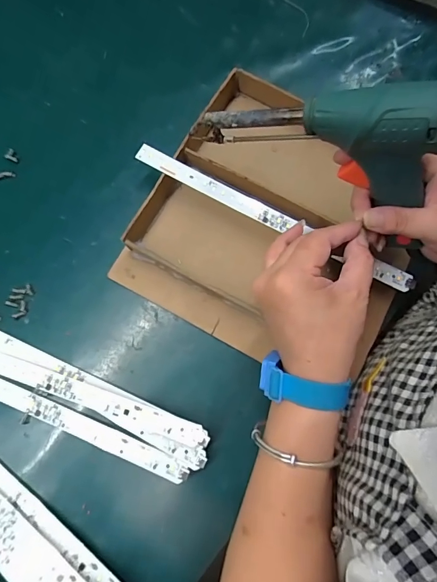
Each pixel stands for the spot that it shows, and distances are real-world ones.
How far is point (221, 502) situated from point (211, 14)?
539mm

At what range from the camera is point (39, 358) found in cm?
38.3

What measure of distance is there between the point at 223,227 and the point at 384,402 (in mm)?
213

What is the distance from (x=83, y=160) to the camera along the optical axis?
423mm

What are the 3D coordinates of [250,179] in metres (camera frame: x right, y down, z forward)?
(0.031, -0.110, 0.378)

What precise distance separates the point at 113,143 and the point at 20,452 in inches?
12.36

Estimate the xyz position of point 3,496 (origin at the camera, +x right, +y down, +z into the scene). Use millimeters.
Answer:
(-181, 171, 359)

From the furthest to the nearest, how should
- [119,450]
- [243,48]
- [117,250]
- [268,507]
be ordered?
[243,48] > [117,250] > [119,450] > [268,507]

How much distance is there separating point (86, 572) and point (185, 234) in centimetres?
29.5

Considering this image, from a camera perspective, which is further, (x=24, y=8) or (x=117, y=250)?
(x=24, y=8)

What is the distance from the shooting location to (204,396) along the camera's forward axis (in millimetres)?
381

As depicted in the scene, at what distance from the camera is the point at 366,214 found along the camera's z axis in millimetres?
292

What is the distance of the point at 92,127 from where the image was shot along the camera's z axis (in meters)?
0.429

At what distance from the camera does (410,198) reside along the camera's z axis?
0.938 ft

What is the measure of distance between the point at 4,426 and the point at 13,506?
66 millimetres

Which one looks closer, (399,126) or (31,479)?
(399,126)

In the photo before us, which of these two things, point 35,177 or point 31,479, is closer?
point 31,479

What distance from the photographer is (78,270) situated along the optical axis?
403 millimetres

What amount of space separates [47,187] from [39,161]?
3.3 centimetres

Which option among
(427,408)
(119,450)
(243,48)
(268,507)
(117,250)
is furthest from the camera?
(243,48)

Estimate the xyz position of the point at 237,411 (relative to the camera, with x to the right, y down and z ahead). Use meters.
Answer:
(0.018, 0.109, 0.377)

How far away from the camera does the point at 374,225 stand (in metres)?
0.294

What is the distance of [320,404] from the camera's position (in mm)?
271
